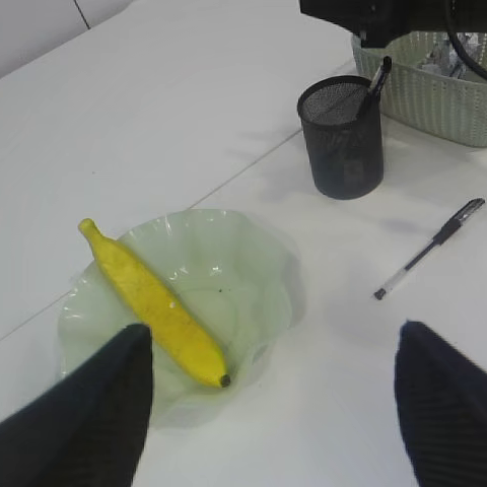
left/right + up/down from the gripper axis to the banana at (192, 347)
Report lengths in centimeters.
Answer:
To center the banana at (192, 347) on the tool axis, the gripper moves 6.6 centimeters left and 17.9 centimeters down.
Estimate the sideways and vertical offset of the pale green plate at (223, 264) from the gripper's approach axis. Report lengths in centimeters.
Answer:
The gripper should go 4.6 centimeters left and 14.7 centimeters down.
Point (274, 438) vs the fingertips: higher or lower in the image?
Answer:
In the image, point (274, 438) appears lower than the fingertips.
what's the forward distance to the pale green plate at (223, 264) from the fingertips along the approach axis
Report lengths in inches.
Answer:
I'd say 14.4 inches.
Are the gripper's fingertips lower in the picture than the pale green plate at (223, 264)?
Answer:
Yes.
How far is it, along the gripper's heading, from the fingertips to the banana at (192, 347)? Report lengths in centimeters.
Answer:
Looks like 26.5 centimeters.
